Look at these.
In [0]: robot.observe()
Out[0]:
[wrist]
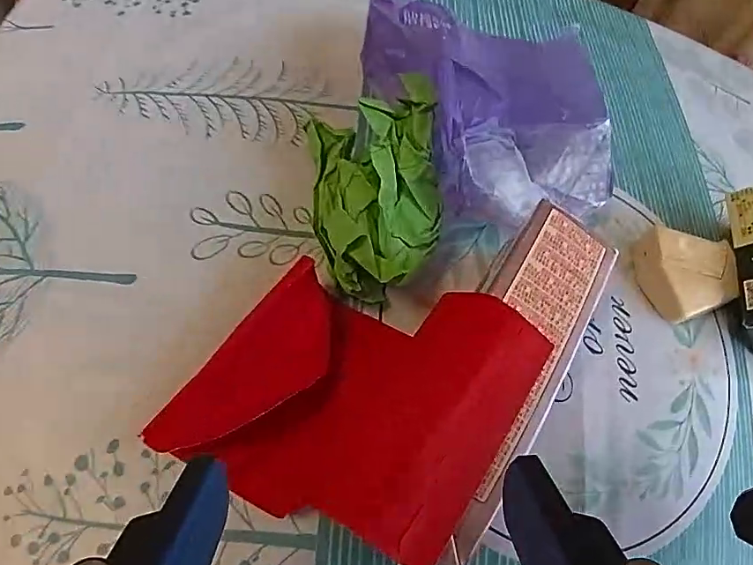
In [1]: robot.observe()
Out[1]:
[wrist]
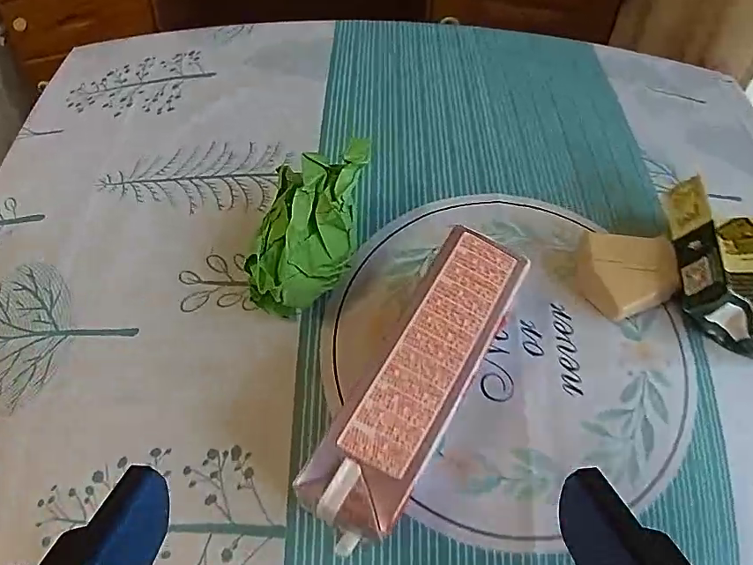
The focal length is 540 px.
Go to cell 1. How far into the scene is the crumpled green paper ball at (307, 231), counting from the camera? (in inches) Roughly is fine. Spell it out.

ten inches

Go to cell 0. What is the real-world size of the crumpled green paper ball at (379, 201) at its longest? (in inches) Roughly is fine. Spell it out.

three inches

